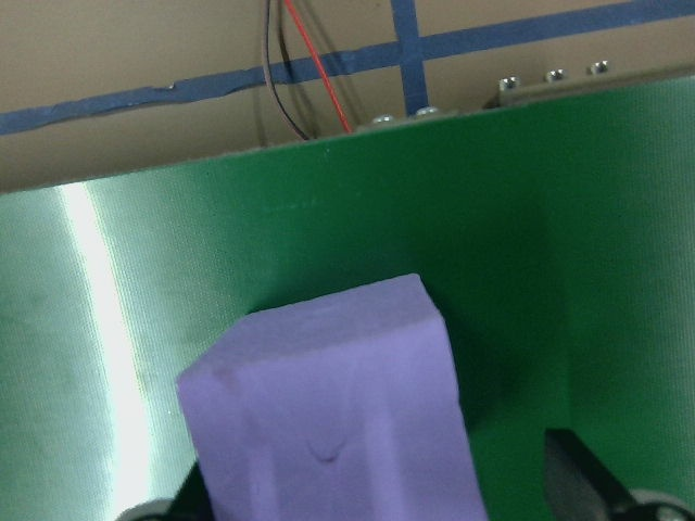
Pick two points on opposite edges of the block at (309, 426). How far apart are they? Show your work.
Physical span ≈ 6.2 cm
Opposite edges: (197, 451), (458, 395)
Span in the image = √((458 − 197)² + (451 − 395)²) = 267 px
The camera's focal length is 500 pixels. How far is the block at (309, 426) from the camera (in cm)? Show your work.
Depth = focal length × physical span / span in the image = 500 × 6.2 / 267 = 11.6 cm
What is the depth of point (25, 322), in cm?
17.1
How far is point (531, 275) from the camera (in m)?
0.159
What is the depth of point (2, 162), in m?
0.236
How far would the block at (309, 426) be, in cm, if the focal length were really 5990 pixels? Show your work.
Depth = focal length × physical span / span in the image = 5990 × 6.2 / 267 = 139.1 cm
